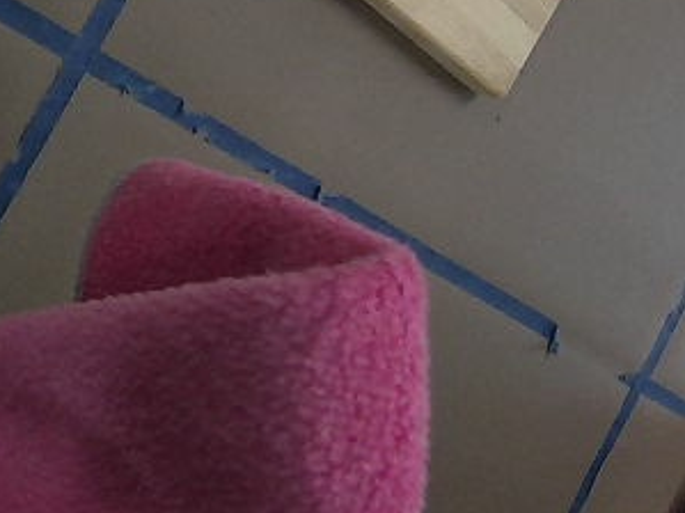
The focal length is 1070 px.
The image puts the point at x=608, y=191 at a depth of 572 millimeters.
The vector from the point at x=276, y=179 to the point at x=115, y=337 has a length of 272 millimeters.
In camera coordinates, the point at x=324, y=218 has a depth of 208 millimeters.
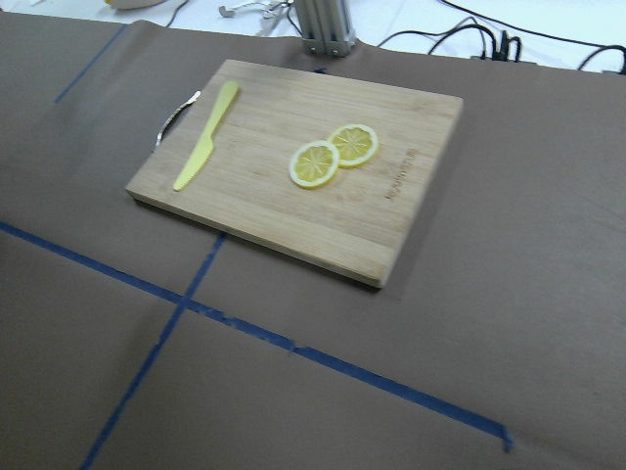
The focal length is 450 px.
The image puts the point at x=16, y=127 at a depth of 687 millimeters.
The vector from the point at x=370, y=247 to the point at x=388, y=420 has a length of 150 millimeters.
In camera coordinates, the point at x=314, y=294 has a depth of 427 millimeters.
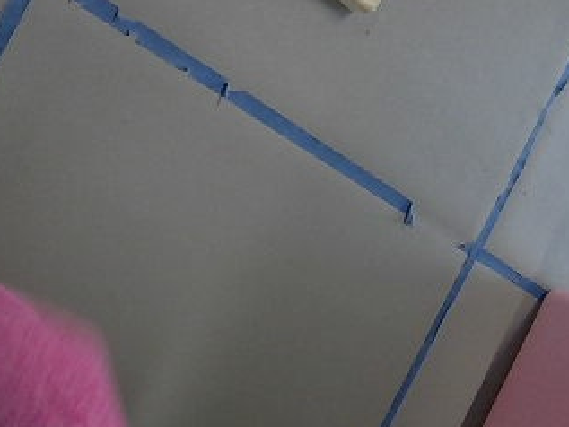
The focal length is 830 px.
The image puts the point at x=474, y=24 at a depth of 562 millimeters.
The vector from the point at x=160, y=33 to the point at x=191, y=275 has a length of 142 millimeters.
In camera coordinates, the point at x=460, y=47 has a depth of 560 millimeters.
